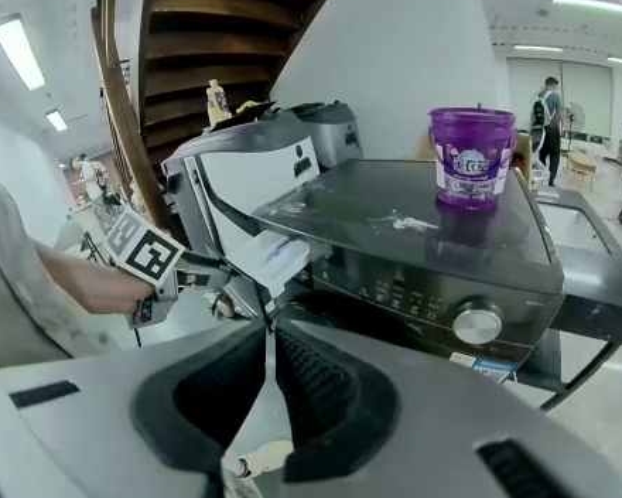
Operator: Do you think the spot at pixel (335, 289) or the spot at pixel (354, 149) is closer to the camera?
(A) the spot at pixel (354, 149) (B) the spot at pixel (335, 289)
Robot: B
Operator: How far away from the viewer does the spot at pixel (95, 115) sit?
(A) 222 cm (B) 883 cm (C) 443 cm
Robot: A
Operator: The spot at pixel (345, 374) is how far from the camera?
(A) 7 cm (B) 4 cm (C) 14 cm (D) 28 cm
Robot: A
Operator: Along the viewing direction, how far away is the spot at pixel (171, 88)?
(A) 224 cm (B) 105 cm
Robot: B
